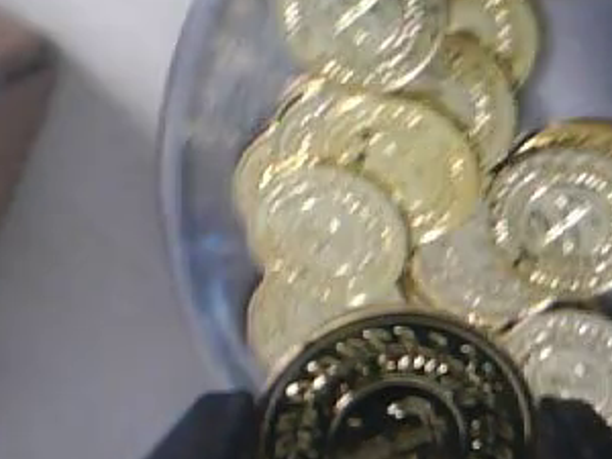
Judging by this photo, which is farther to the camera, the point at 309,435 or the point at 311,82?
the point at 311,82

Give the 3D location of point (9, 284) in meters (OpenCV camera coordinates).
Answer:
(-0.074, 0.014, 0.263)

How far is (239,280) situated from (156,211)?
28 mm

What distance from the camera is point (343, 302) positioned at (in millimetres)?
220

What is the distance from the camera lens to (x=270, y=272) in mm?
223

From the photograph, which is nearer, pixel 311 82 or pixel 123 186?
pixel 311 82

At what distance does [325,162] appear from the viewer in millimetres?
210

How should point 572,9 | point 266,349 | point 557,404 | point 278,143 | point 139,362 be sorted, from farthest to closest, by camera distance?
point 139,362, point 266,349, point 278,143, point 572,9, point 557,404

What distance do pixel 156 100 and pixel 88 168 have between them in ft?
0.09

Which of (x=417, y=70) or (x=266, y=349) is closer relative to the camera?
(x=417, y=70)

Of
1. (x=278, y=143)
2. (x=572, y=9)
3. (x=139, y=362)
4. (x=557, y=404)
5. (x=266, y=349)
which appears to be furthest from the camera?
(x=139, y=362)

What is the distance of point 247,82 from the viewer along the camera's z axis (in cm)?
20.9

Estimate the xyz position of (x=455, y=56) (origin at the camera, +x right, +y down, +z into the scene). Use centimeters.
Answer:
(2.9, -3.4, 19.3)

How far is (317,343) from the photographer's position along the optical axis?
0.12 m

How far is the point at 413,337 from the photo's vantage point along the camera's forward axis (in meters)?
0.12

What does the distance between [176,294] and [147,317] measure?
27 millimetres

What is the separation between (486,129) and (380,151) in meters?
0.02

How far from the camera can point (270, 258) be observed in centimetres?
22.1

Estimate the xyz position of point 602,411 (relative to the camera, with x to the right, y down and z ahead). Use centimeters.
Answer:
(6.4, 3.9, 21.3)

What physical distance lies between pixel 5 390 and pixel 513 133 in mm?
159

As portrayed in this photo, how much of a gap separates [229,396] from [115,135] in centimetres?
12.9

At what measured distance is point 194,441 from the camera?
0.10 meters

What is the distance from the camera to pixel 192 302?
230mm
